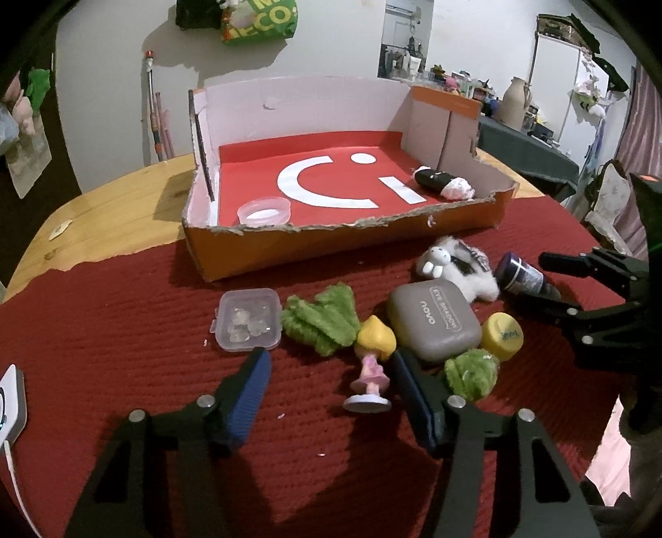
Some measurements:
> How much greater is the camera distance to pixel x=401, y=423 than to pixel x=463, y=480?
2.2 inches.
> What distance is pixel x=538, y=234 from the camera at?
8.2 inches.
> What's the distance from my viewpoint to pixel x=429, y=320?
4.4 inches.
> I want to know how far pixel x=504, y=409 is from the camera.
3.8 inches.
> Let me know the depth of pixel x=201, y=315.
5.0 inches.
